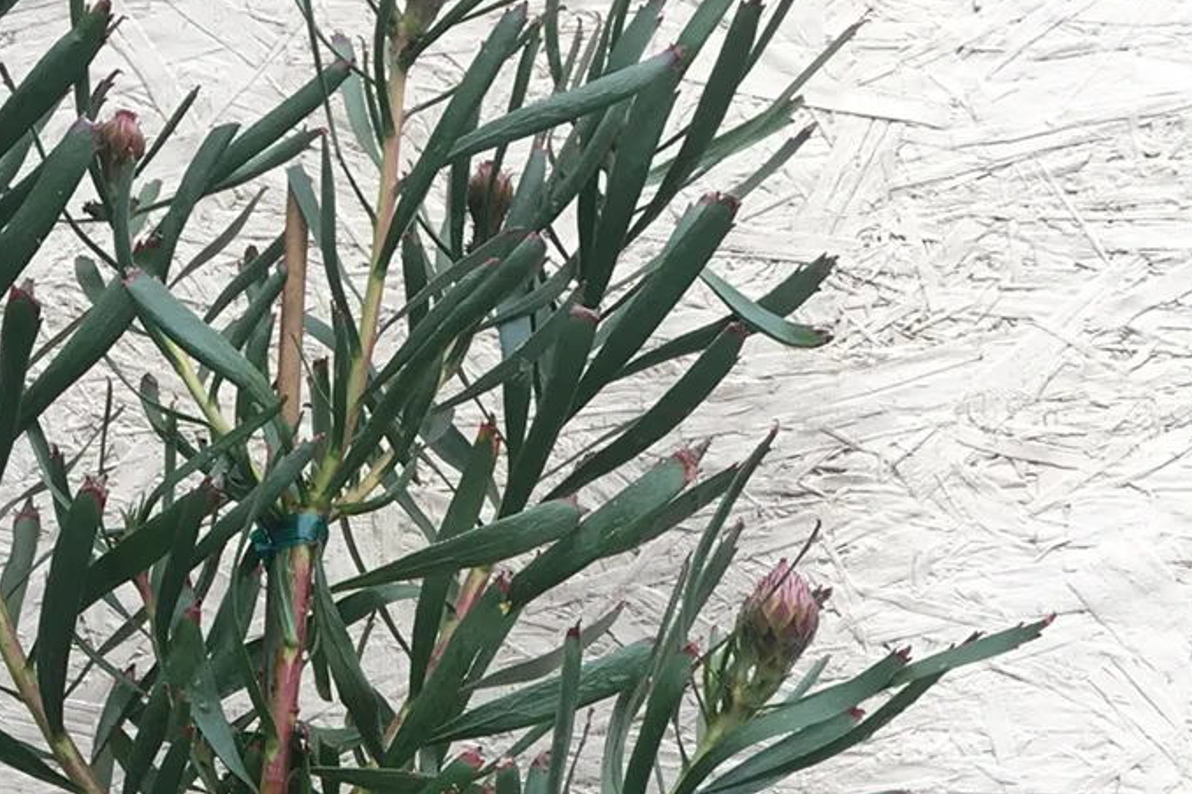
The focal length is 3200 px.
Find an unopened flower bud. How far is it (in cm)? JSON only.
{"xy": [763, 642], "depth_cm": 96.5}
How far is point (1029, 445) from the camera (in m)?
1.367
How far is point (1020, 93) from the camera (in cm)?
137.6
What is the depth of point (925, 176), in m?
1.378
